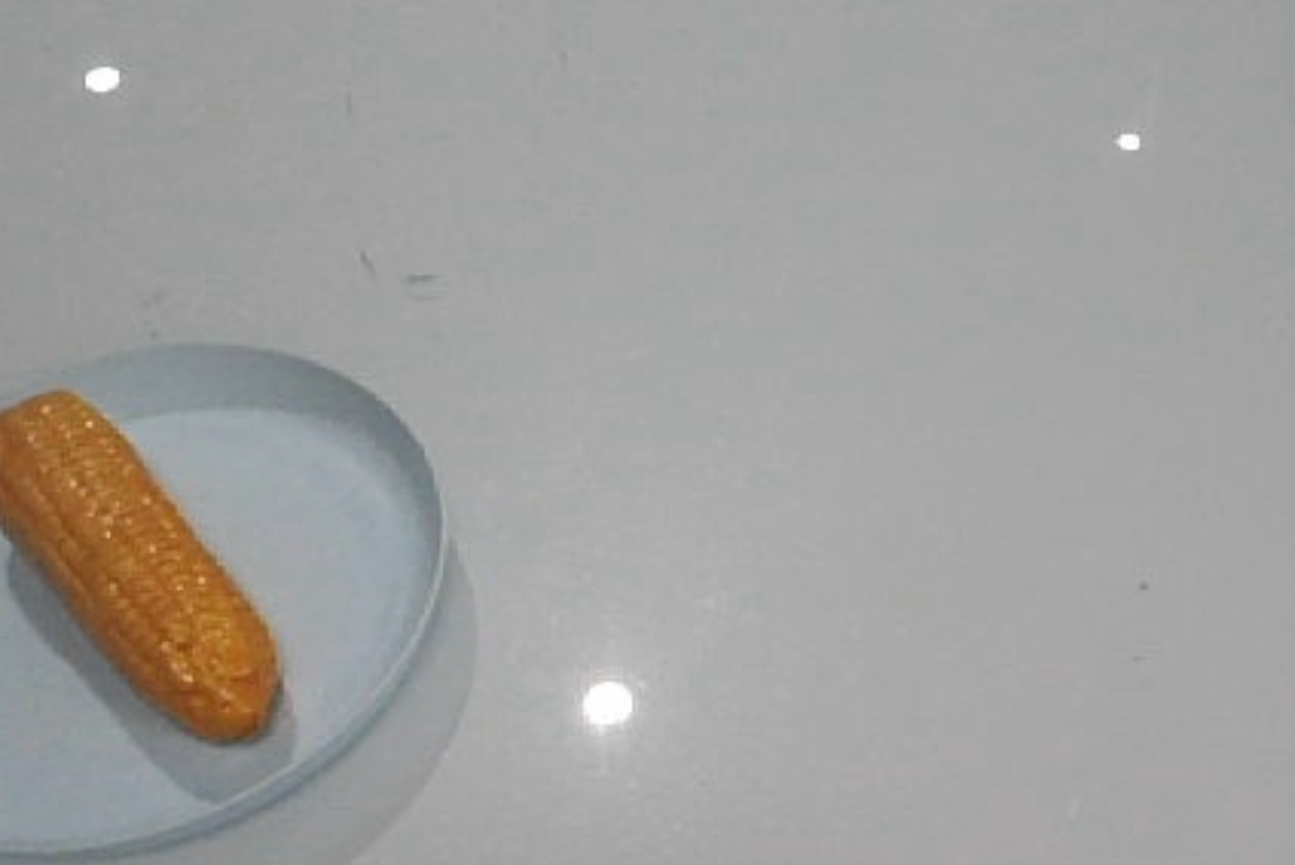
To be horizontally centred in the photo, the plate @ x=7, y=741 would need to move right.
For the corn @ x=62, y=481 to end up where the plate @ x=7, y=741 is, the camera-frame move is 1.6 centimeters to the left, 7.4 centimeters down and 0.1 centimeters forward.
